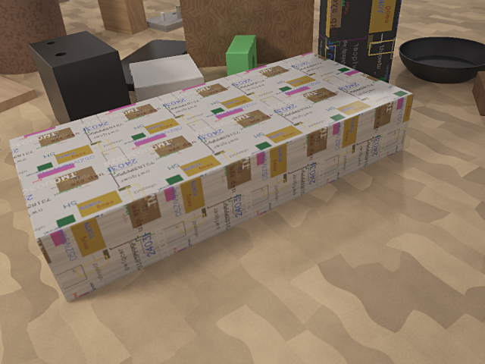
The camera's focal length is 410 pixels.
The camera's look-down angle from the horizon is 36 degrees.
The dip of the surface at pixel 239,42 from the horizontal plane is 0 degrees.
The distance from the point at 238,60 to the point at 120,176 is 23.2 cm.
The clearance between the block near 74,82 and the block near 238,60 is 11.5 cm.
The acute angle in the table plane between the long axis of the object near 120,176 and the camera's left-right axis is 31 degrees.
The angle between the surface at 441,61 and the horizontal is 0 degrees.
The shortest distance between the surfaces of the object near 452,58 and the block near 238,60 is 15.4 cm.
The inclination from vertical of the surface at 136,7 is 0 degrees.
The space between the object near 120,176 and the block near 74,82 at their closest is 4.4 cm.
